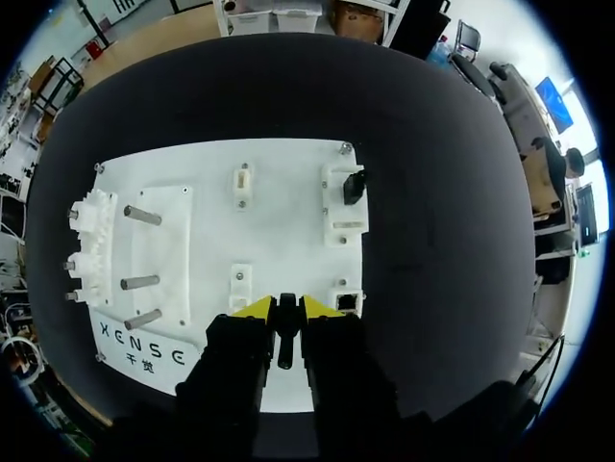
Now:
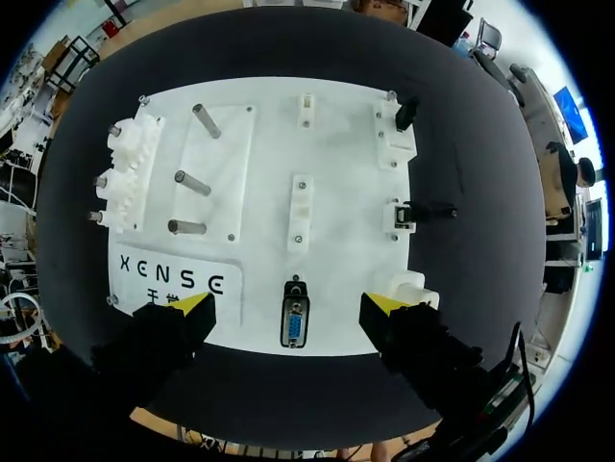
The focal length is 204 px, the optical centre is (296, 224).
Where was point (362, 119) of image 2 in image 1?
[309, 187]
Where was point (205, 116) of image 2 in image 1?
[138, 214]
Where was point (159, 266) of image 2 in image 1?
[131, 337]
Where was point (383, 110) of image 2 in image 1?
[330, 178]
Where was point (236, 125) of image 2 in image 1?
[175, 210]
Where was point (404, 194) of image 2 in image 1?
[354, 272]
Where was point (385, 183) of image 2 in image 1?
[333, 262]
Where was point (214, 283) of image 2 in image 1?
[177, 356]
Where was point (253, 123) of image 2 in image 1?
[190, 207]
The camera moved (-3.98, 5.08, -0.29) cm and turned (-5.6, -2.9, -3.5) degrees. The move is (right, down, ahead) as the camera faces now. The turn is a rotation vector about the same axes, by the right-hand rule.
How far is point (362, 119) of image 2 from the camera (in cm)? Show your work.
Same point in image 1: (309, 187)
Lens distortion: too large to triangulate
Depth ≈ 16.0 cm
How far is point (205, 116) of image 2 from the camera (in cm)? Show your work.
Same point in image 1: (138, 214)
Lens distortion: too large to triangulate
Depth ≈ 11.8 cm
